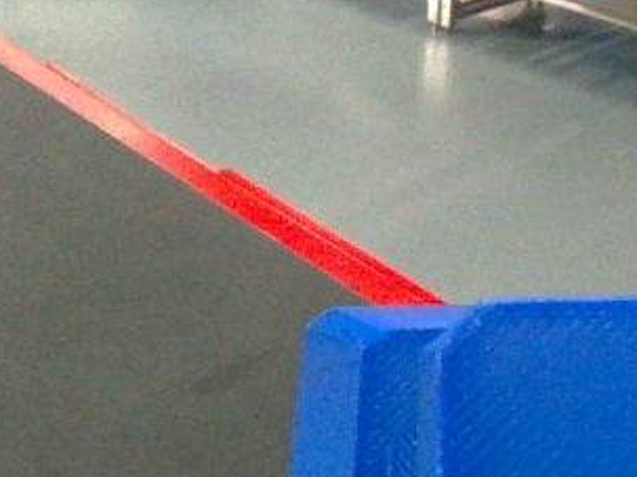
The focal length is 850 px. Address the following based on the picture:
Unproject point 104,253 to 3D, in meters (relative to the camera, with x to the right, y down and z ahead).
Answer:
(-0.133, 0.011, 0.570)

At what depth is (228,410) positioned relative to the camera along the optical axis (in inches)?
17.18

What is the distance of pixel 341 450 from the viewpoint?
6.8 cm

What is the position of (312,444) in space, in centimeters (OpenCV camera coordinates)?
(-0.1, 1.7, 7.0)

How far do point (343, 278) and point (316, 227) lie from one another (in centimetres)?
7.0

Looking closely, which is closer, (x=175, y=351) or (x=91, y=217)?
(x=175, y=351)

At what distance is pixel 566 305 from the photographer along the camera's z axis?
71mm

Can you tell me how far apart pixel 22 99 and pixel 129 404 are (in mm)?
420

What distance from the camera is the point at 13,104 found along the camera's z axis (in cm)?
77.2

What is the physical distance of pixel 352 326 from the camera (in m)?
0.07

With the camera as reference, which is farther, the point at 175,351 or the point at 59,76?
the point at 59,76

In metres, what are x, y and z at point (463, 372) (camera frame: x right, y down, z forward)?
(0.011, 0.011, 0.066)

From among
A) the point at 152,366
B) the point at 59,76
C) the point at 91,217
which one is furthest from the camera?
the point at 59,76

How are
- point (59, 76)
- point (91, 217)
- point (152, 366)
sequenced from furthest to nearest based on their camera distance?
point (59, 76) → point (91, 217) → point (152, 366)

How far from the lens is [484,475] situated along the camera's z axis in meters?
0.06

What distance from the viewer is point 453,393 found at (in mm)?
64

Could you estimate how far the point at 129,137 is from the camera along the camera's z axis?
2.351ft

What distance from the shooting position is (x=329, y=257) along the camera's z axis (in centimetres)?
56.2

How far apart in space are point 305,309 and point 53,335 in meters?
0.14

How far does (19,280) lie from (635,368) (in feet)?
1.71

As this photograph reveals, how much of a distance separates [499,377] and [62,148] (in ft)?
2.21

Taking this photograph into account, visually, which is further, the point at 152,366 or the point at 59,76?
the point at 59,76
